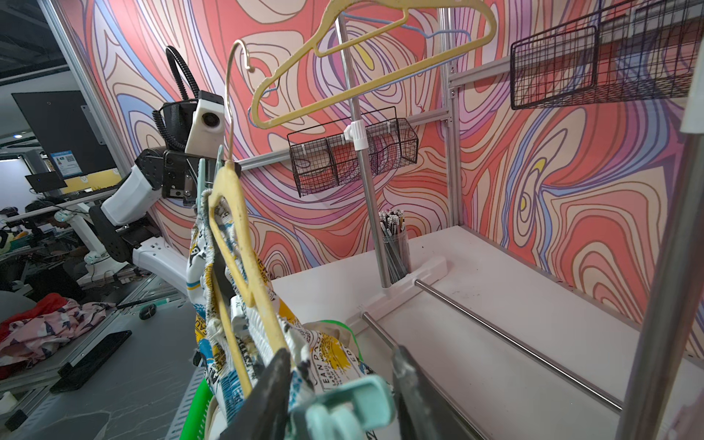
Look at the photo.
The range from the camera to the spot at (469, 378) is 0.409 m.
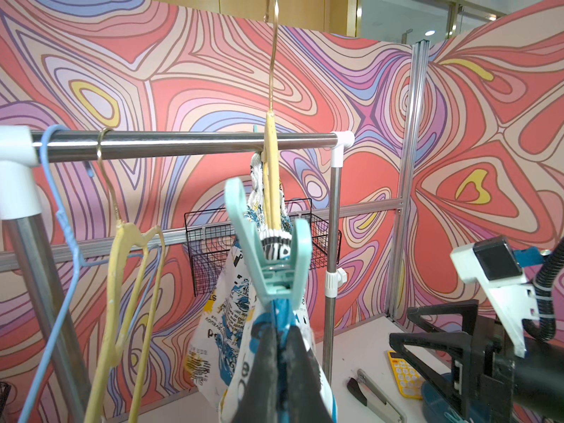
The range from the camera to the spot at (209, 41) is 0.564 m.
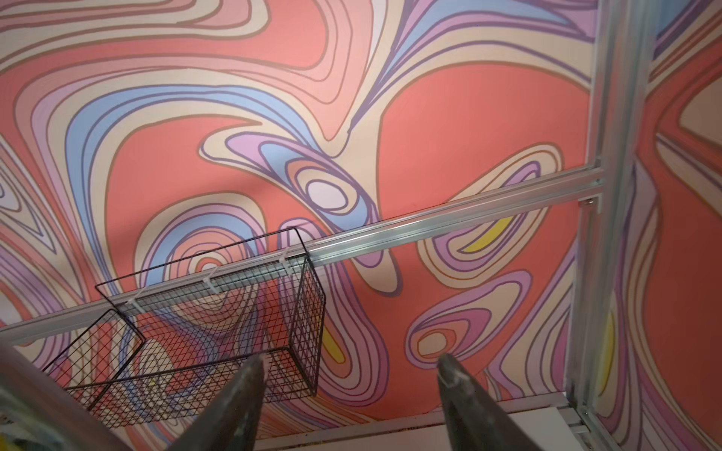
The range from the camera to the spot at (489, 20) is 0.293 m.
